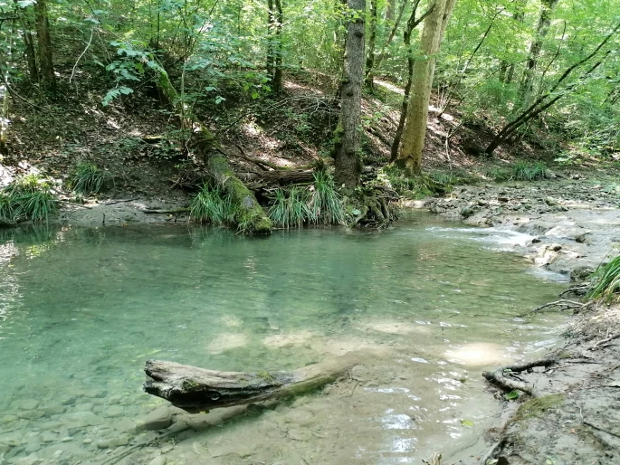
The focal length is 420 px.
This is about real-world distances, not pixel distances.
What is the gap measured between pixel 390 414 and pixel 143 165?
10523mm

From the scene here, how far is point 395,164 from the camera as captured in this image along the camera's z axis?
13543 mm

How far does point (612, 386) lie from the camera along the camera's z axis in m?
2.51

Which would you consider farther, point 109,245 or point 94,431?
point 109,245

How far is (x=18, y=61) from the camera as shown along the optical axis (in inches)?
451

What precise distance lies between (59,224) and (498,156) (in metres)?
17.9

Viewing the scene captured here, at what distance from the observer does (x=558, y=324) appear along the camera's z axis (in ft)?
13.2

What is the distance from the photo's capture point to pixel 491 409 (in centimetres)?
271

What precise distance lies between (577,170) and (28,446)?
2192 cm

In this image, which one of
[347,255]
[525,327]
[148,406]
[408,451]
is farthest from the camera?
[347,255]

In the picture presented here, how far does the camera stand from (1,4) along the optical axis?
623 centimetres

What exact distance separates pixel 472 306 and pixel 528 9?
13902 mm

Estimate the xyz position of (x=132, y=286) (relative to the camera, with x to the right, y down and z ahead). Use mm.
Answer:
(-2253, 685, 5404)

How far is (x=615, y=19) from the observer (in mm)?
13350

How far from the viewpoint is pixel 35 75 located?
1198cm

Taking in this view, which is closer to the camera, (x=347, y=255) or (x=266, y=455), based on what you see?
(x=266, y=455)

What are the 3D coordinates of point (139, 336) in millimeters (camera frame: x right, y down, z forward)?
(-1581, 964, 3952)

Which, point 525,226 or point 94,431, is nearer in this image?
point 94,431

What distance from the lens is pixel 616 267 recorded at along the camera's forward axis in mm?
4113

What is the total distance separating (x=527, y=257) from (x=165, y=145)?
8.98m

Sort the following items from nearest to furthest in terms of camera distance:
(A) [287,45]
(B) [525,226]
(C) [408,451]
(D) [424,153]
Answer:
1. (C) [408,451]
2. (B) [525,226]
3. (A) [287,45]
4. (D) [424,153]

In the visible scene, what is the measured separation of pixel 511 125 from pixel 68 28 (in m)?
16.8

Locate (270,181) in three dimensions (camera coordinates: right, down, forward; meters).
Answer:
(-0.96, -1.24, 10.26)
